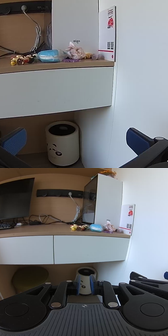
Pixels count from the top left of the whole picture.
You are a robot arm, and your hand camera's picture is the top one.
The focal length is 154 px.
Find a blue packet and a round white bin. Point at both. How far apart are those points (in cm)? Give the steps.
Blue packet: pixel (50, 55), depth ≈ 51.8 cm
Round white bin: pixel (63, 144), depth ≈ 101.6 cm
Difference in the image plane ≈ 49.0 cm
Depth difference = 101.6 − 51.8 = 49.8 cm
Straight-line distance = √(difference in the image plane² + depth difference²) = √(49.0² + 49.8²) = 69.9 cm
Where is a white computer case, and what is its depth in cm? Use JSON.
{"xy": [74, 9], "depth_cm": 60.6}
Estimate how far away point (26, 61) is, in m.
0.521
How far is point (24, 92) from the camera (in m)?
0.511
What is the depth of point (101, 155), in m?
0.754
